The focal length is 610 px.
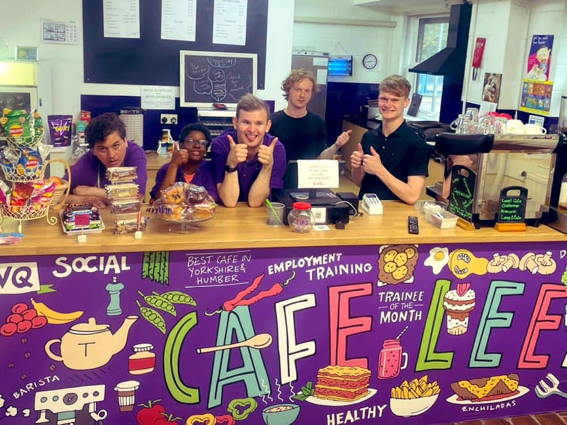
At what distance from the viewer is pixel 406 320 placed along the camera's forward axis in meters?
2.76

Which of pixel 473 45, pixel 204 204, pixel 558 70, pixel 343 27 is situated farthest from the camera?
pixel 343 27

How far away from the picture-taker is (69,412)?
252cm

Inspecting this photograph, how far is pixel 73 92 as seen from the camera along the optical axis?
17.9ft

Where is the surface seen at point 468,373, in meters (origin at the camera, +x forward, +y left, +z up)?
(2.89, -0.89, -0.78)

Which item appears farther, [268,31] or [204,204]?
[268,31]

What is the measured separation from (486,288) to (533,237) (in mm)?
312

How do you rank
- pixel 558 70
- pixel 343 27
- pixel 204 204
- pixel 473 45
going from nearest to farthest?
pixel 204 204 → pixel 558 70 → pixel 473 45 → pixel 343 27

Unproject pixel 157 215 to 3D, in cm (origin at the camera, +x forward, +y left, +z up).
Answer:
(253, 52, -1)

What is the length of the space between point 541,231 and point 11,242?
227 cm

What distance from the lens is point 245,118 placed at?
2.95 meters

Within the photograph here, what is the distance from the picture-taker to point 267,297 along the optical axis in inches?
102

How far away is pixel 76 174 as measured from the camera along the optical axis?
3.04m

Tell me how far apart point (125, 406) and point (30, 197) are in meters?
0.95

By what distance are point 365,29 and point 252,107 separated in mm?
5663

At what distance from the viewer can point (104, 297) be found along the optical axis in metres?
2.44

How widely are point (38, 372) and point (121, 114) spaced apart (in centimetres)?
323

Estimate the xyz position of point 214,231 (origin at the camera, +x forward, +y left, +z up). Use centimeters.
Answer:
(255, 29, -8)

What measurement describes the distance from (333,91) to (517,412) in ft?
19.4

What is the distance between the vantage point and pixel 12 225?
248 centimetres

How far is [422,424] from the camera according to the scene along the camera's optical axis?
291 cm

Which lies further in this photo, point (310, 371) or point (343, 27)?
point (343, 27)
